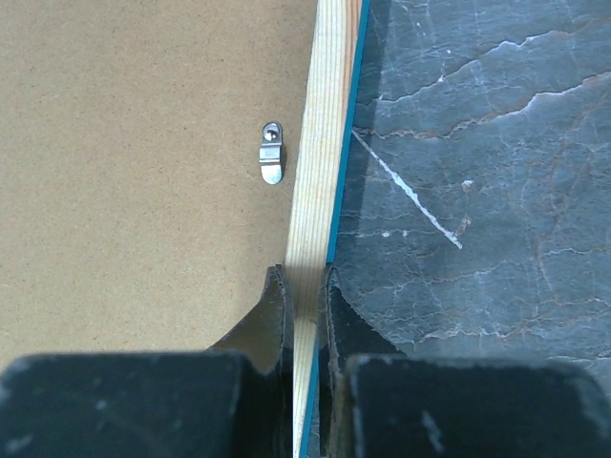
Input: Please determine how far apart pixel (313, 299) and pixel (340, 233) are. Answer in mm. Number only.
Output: 55
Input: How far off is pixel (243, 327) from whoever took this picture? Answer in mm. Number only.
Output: 90
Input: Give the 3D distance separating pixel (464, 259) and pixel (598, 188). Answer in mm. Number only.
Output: 51
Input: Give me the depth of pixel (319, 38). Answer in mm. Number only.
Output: 135
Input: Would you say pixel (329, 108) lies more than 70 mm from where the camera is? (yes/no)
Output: yes
